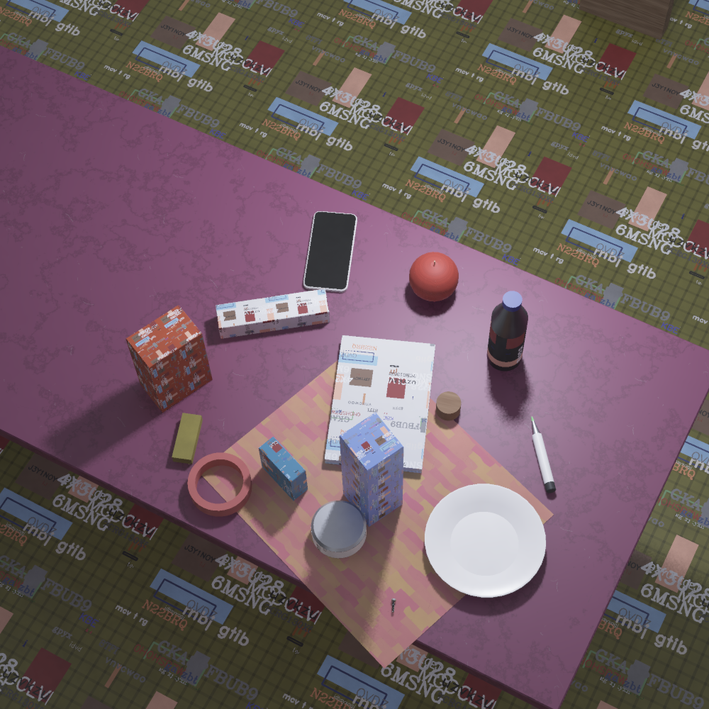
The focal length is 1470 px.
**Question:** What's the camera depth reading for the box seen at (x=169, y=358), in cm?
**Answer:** 228

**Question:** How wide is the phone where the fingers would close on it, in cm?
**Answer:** 8

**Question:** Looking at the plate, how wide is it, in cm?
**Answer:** 18

